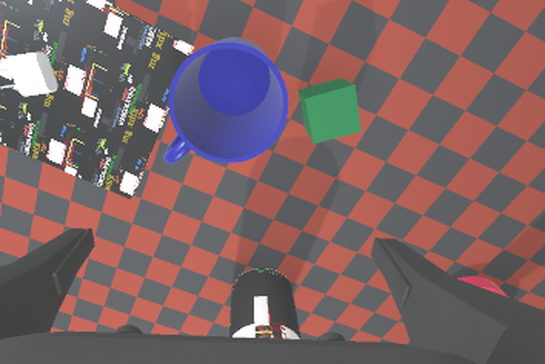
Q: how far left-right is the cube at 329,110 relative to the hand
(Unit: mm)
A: Right: 76 millimeters.
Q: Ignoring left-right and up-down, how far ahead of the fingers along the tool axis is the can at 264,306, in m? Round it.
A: 0.15 meters.
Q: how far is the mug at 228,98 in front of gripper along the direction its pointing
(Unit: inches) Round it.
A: 8 inches.
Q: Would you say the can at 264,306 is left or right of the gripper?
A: Right.
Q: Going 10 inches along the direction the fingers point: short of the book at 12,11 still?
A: No.
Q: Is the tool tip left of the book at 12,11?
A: No.
